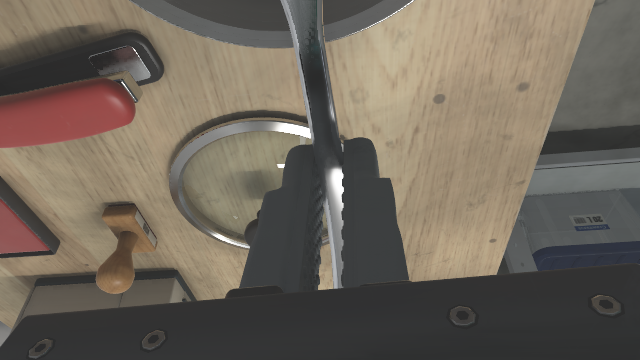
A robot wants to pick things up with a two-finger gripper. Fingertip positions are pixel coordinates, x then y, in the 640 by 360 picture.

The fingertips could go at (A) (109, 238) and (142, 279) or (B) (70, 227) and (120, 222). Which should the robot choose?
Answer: A

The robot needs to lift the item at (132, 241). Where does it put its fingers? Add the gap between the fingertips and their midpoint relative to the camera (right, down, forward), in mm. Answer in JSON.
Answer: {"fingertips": [[96, 263], [147, 259]], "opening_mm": 49, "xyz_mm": [-182, 75, 414]}

